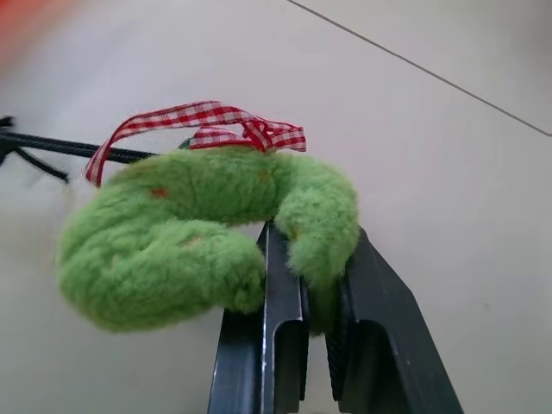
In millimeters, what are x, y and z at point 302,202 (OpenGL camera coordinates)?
(6, 1, -70)

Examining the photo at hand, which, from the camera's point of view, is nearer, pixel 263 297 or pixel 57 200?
pixel 263 297

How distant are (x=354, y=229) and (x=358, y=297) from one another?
0.01m

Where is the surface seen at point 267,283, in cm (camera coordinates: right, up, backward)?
(-0.1, -1.4, -6.0)

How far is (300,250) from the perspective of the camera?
0.209 ft

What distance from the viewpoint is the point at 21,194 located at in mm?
122

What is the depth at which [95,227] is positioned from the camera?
0.208 ft

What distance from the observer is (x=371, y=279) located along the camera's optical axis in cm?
6.4

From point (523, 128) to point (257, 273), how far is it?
20.6 cm

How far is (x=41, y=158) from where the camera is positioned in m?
0.13

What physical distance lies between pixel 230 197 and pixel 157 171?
0.70 inches

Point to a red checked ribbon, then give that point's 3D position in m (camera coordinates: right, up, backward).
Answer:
(208,121), at (-0.016, 0.021, -0.086)

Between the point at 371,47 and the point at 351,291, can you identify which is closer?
the point at 351,291

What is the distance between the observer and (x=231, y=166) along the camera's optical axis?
0.08 m

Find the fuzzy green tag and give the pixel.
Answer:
(199,237)

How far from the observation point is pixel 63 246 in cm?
6.2

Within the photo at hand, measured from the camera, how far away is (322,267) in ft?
0.21

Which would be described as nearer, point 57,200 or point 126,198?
point 126,198

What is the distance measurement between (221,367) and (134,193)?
37 mm
